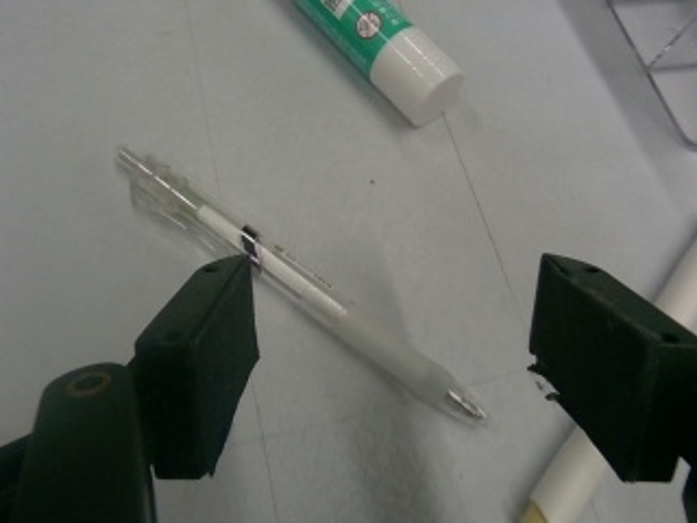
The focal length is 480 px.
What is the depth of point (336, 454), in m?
0.14
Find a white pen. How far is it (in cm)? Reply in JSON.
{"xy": [164, 195], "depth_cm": 16.5}
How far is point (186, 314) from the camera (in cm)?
7.5
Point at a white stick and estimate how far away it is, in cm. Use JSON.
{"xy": [578, 467], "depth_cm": 13.7}
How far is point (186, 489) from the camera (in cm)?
13.3
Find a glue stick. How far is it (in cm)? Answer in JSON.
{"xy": [395, 55], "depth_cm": 17.0}
